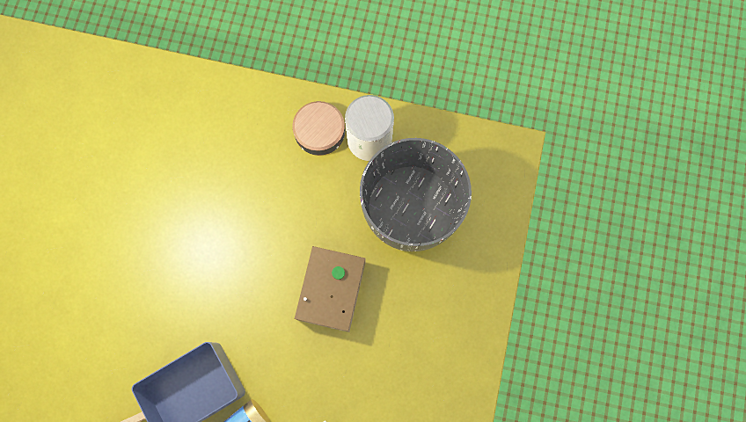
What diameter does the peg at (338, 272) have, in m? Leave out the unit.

0.019

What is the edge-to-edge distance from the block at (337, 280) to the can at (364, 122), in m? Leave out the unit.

0.164

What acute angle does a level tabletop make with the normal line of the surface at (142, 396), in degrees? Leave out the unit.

0

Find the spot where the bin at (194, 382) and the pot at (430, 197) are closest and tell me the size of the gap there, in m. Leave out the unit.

0.290

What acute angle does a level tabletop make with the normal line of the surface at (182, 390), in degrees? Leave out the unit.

90

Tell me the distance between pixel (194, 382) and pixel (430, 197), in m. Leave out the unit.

0.470

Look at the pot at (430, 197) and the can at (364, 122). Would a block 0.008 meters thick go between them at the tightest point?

Yes

